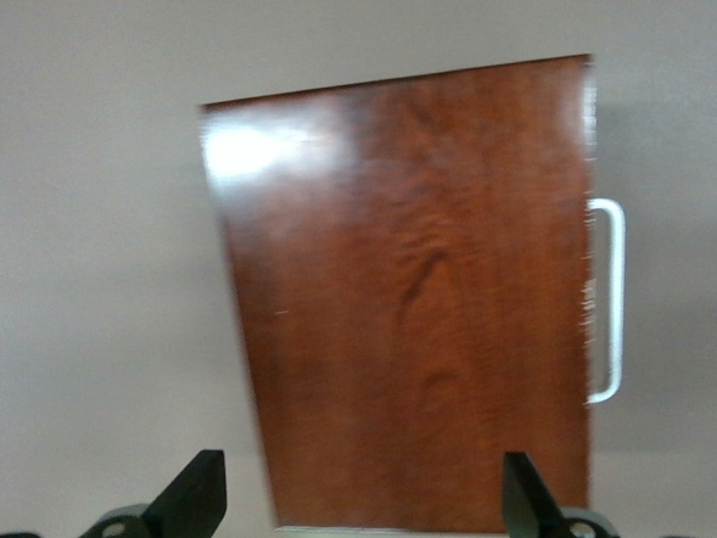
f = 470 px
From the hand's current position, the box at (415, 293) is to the right.
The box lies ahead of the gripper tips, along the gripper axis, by 175 mm.
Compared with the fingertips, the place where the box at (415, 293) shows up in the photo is higher.
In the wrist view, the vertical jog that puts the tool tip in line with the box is 50 mm up.
